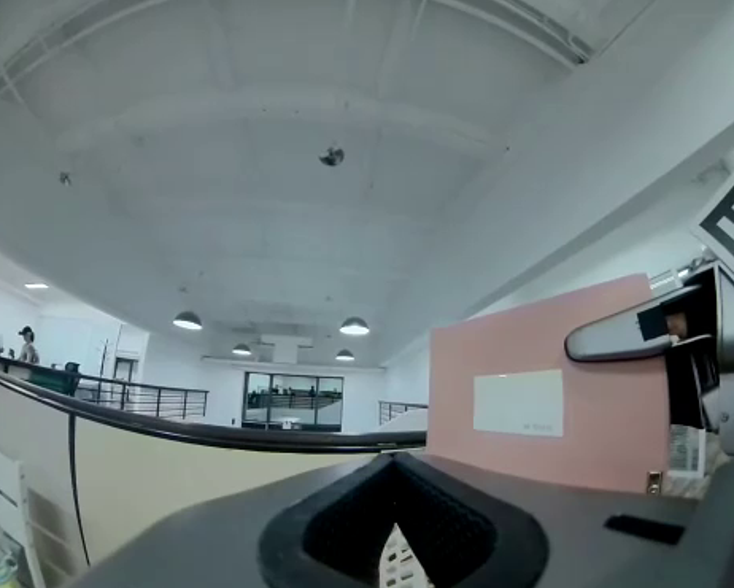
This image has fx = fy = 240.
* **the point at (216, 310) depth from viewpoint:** 19.1 ft
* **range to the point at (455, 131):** 6.9 ft
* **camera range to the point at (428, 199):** 9.8 ft
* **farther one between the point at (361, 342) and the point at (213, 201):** The point at (361, 342)
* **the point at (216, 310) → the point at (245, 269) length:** 7.6 ft
